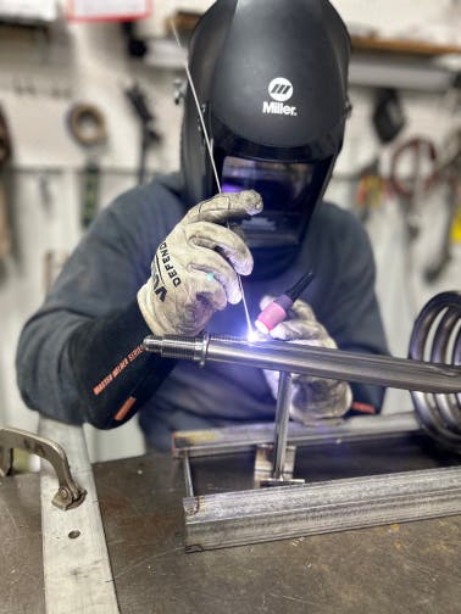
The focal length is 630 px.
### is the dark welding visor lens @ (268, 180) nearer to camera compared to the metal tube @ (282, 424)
no

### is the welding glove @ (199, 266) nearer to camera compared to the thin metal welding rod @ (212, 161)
yes

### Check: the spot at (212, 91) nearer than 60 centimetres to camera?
no

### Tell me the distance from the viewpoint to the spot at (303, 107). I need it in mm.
Approximately 772 millimetres.

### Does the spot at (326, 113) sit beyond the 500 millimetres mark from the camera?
yes

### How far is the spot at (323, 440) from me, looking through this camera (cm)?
Its depth is about 84.4 centimetres.

